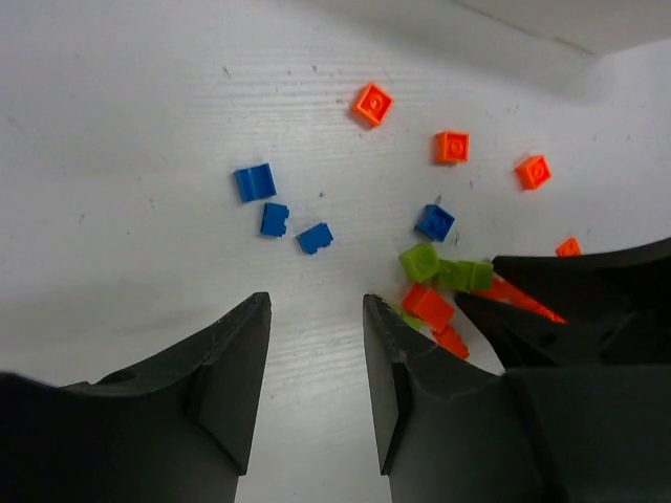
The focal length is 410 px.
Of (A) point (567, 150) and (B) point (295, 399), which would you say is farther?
(A) point (567, 150)

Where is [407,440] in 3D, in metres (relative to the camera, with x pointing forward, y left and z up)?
(0.065, -0.011, -0.029)

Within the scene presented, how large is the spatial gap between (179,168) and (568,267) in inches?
7.54

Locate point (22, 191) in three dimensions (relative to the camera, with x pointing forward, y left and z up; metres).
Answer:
(0.168, 0.131, 0.028)

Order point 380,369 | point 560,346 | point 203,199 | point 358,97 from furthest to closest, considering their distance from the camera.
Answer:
point 358,97, point 203,199, point 560,346, point 380,369

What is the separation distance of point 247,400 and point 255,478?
13.3 cm

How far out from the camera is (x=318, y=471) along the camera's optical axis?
23.0 cm

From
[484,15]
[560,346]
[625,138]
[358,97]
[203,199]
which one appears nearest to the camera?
[560,346]

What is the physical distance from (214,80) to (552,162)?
0.687 ft

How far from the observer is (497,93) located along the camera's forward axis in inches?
9.54

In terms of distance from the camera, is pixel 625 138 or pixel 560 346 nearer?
pixel 560 346

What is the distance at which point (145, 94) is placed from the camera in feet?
0.59

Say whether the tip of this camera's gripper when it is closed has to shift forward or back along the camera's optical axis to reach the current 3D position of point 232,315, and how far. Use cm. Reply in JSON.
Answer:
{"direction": "back", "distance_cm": 3.2}

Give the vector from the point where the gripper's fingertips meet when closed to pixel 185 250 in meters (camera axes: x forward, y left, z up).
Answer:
(0.043, 0.066, 0.019)

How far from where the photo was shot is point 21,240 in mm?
170

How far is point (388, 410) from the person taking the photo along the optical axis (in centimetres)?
8.7

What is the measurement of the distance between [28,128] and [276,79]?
0.352ft

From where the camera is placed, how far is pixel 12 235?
16.9 cm

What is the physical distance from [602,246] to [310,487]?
0.25m

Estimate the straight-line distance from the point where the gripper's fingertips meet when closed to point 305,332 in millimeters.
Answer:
73

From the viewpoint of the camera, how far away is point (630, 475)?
0.03 m

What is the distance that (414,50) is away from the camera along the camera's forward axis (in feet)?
0.73

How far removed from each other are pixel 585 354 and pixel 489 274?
0.09 m

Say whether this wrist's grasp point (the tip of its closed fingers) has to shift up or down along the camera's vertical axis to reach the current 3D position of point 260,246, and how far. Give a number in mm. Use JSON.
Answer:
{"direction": "up", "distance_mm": 22}

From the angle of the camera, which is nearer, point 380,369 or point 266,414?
point 380,369

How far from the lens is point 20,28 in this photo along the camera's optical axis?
0.533ft

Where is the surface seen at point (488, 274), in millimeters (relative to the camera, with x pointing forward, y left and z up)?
(238, -87, -10)
